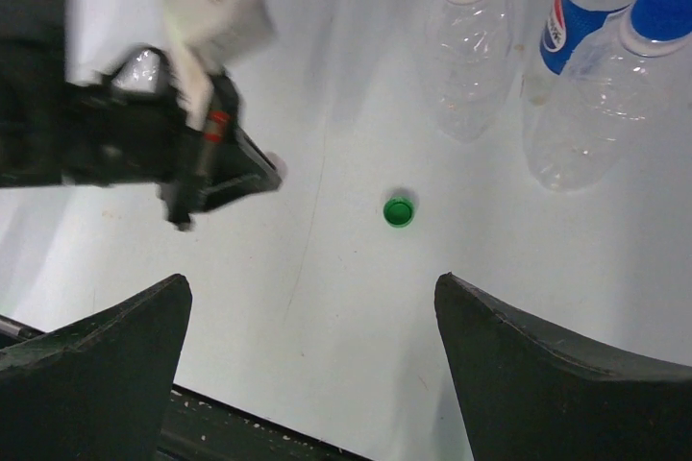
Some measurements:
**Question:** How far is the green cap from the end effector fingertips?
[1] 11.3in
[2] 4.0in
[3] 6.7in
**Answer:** 1

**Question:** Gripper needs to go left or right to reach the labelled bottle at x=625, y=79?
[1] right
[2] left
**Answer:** 1

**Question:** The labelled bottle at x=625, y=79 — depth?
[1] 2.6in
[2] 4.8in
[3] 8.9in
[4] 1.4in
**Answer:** 3

